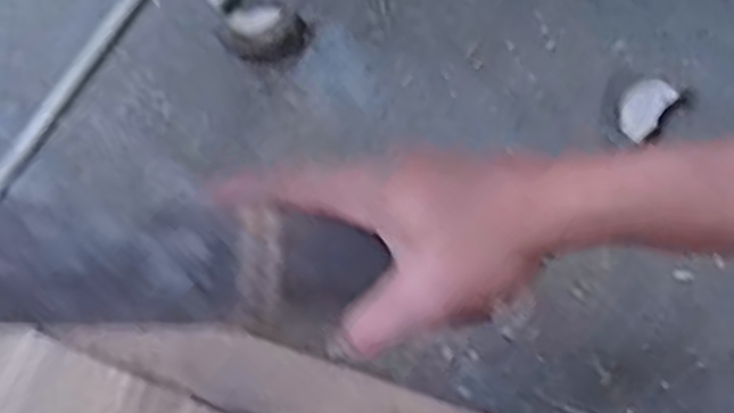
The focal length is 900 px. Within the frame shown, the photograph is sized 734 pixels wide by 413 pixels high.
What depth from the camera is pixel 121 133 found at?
766mm

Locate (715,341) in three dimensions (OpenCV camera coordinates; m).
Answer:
(0.259, 0.101, 0.644)

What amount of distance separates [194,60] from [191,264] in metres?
0.411

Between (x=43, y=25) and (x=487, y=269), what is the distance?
21.78 inches

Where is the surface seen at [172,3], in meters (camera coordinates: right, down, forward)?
(-0.157, -0.169, 0.783)

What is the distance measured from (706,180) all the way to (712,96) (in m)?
0.343

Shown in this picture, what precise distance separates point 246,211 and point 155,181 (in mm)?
365

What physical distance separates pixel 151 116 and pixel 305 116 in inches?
4.87

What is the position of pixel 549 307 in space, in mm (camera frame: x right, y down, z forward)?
(138, 76, 668)

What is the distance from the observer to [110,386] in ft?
2.102

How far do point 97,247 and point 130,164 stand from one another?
1.293 feet

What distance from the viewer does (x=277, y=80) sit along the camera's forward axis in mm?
754

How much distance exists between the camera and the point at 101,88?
786 mm

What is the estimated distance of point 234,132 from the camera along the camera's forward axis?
74.6 centimetres

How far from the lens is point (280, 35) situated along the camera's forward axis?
743mm

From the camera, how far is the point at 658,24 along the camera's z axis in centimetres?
69.8

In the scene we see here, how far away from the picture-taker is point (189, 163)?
2.456 feet

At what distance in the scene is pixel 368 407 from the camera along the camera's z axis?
0.629 metres
